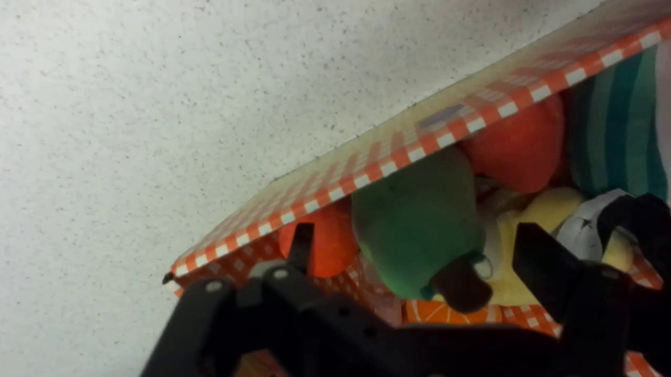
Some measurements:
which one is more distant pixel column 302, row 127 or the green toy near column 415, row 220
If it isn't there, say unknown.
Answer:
Pixel column 302, row 127
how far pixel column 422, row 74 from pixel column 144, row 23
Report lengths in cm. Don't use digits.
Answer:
Fifteen centimetres
